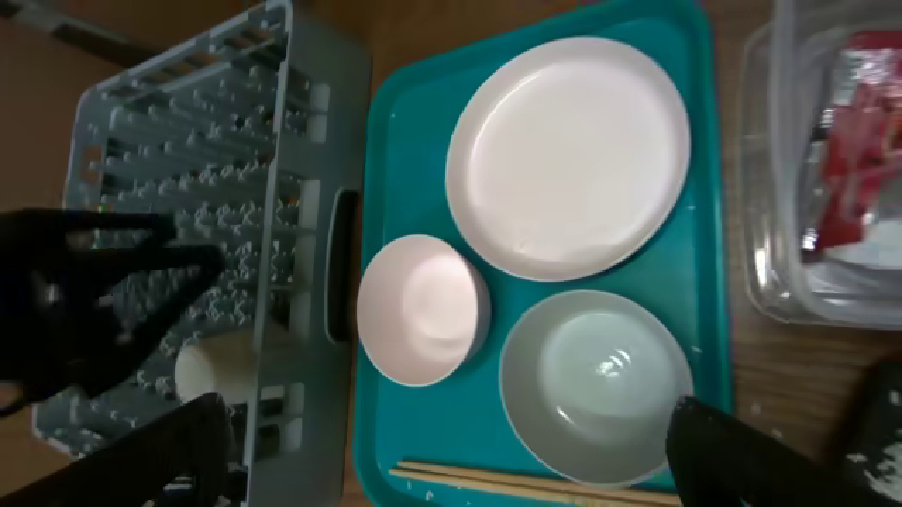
- From the tips of the fingers, how far is it to the red wrapper near (853, 155)? Reply in plain English.
- The distance from the fingertips to the red wrapper near (853, 155) is 28cm.
